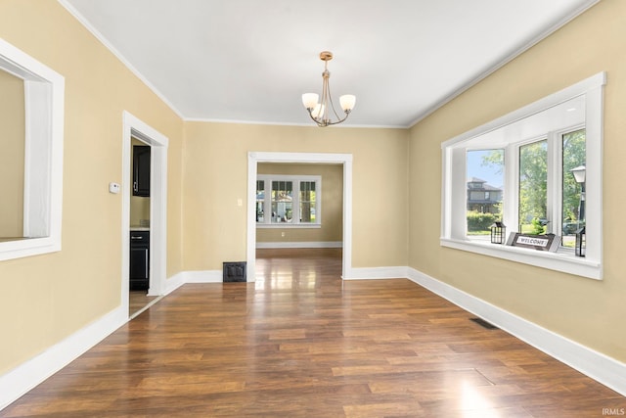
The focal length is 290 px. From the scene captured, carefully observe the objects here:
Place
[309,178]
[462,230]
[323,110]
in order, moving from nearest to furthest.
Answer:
[323,110], [462,230], [309,178]

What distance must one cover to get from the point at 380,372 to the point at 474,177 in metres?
3.00

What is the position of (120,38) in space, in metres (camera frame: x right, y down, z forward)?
(-1.69, -1.50, 2.56)

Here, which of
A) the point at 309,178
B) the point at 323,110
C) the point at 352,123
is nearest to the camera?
the point at 323,110

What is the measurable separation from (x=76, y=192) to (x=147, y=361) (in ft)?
4.74

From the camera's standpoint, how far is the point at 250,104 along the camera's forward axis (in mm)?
4047

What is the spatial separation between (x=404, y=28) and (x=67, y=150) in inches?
110

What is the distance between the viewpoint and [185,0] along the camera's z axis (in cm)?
205

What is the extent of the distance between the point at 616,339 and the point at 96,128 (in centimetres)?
425

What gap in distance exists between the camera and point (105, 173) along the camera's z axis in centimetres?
269

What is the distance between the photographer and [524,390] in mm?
1921

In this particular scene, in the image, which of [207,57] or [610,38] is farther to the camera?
[207,57]

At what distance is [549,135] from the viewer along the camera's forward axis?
3188 mm

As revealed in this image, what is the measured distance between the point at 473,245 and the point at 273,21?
312 cm

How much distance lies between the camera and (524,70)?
8.74ft

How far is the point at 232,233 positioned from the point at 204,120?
1.90m

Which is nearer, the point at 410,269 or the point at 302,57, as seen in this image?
the point at 302,57

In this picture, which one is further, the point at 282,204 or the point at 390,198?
the point at 282,204

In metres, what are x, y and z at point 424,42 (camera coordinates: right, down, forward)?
(0.98, -1.46, 2.56)

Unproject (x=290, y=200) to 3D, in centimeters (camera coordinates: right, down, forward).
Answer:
(-72, -27, 906)

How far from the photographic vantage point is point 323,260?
6.90 metres

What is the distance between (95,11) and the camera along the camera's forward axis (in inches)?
86.9

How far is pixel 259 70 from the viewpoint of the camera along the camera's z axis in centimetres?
308
